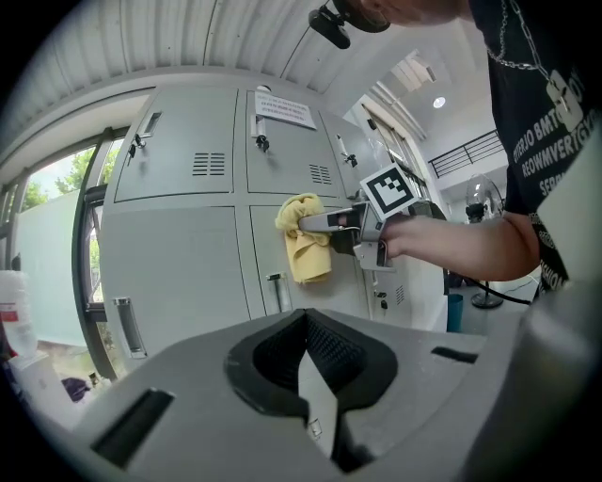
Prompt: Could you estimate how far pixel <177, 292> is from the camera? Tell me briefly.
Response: Estimated at 185 mm.

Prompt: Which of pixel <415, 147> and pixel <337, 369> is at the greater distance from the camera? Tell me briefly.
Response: Pixel <415, 147>, it's more distant.

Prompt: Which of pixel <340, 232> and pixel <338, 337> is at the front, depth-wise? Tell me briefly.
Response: Closer: pixel <338, 337>

